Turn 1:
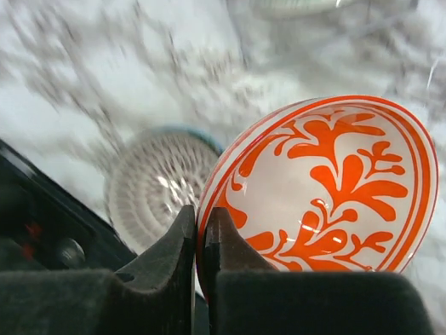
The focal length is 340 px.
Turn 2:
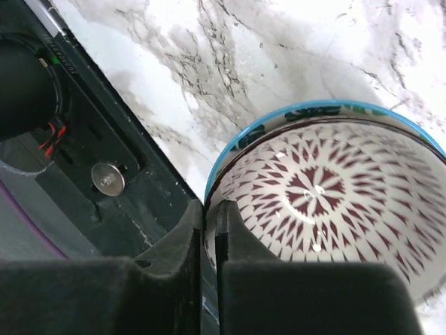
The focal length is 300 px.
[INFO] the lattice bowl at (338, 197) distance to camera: 172 mm
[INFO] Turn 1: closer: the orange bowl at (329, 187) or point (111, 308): point (111, 308)
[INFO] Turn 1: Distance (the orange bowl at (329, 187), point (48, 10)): 377 mm
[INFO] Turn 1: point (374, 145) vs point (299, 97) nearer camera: point (374, 145)
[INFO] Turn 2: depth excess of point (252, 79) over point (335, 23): 25 mm
